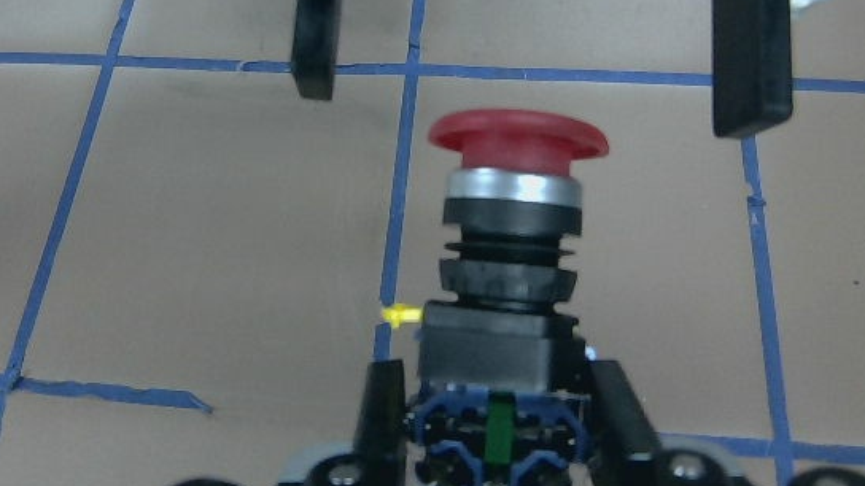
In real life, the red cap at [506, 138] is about 4 cm long.
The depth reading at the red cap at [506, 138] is 14 cm.
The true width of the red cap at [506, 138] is 1 cm.
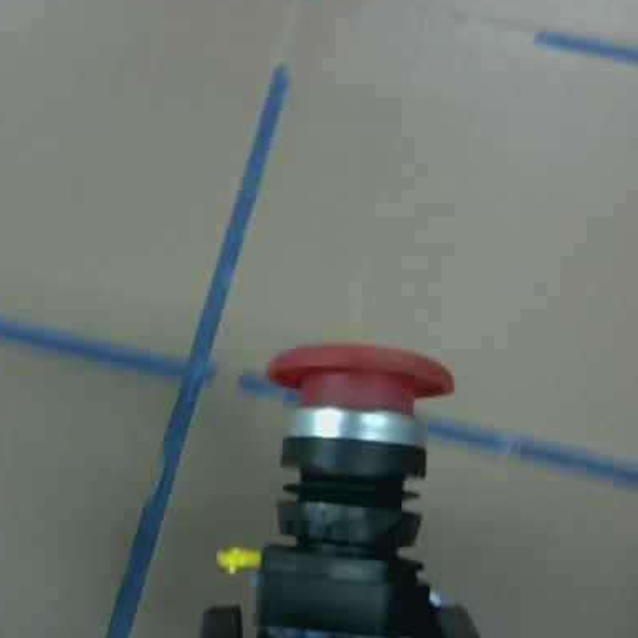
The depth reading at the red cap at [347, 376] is 14 cm.
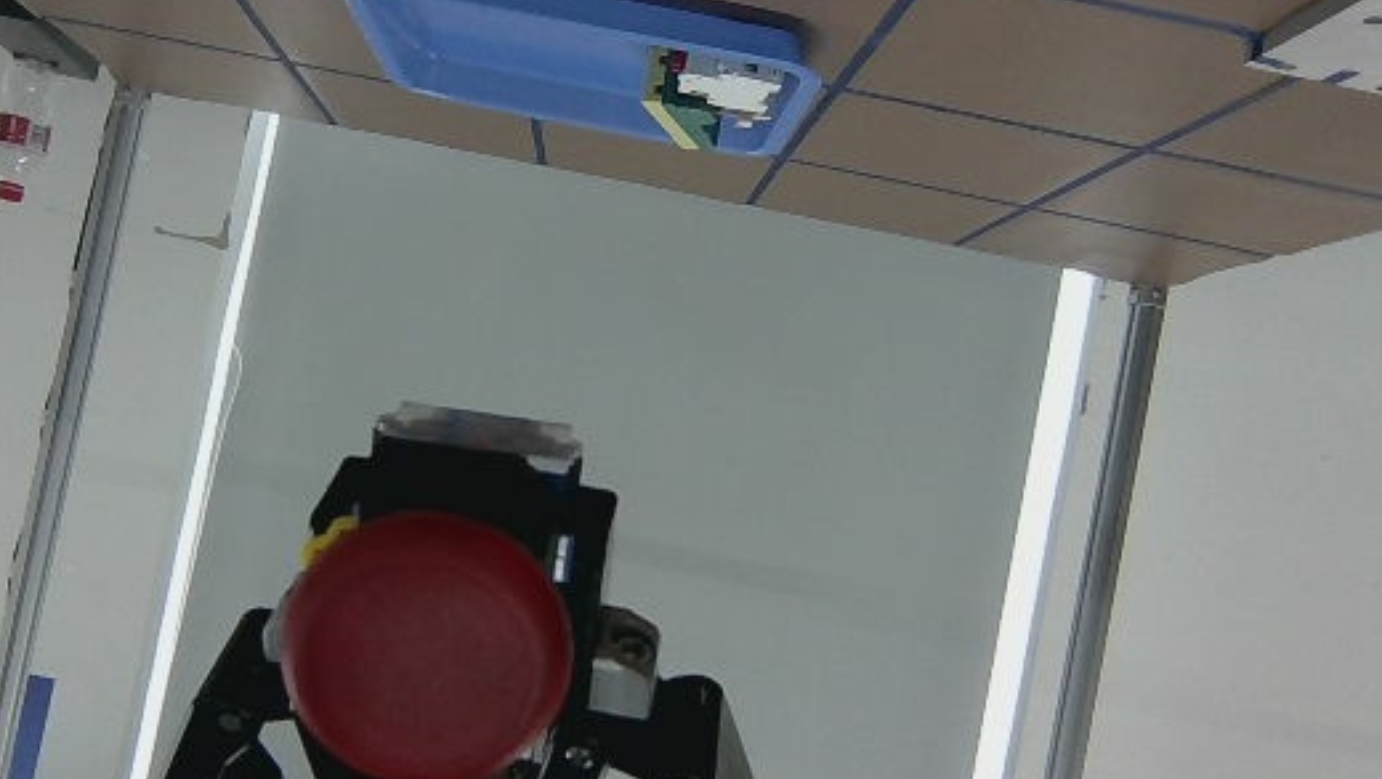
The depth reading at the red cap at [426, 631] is 16 cm.
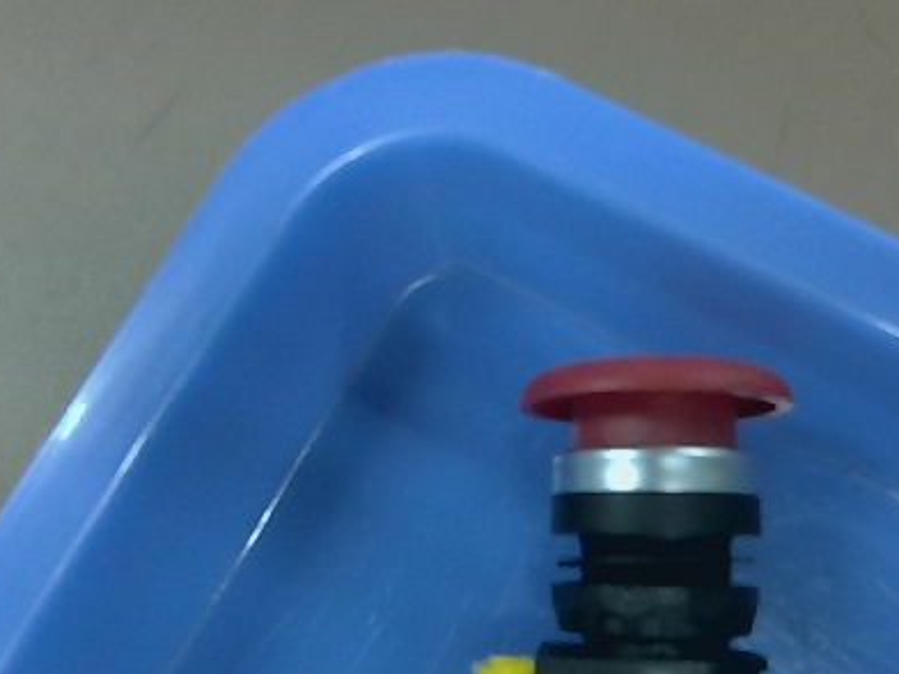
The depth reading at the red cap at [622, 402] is 14 cm.
